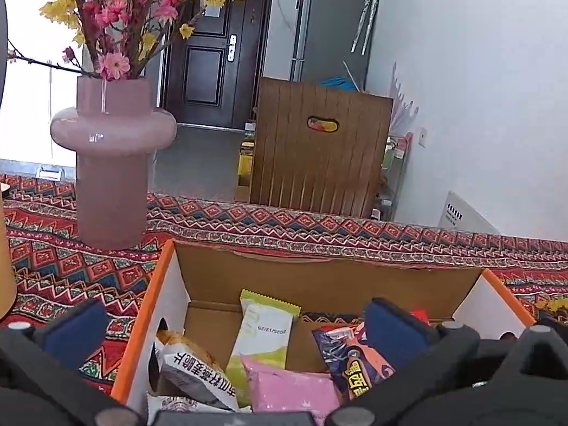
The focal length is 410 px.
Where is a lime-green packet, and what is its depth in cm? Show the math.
Pixel: (264, 333)
Opposite edges: (234, 345), (286, 360)
Apparent span = √((286 − 234)² + (360 − 345)²) = 54 px
Physical span ≈ 4.3 cm
Depth = focal length × physical span ÷ apparent span = 410 × 4.3 ÷ 54 = 32.6 cm
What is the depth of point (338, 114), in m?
1.134
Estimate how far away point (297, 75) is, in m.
2.965
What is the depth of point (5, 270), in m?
0.323
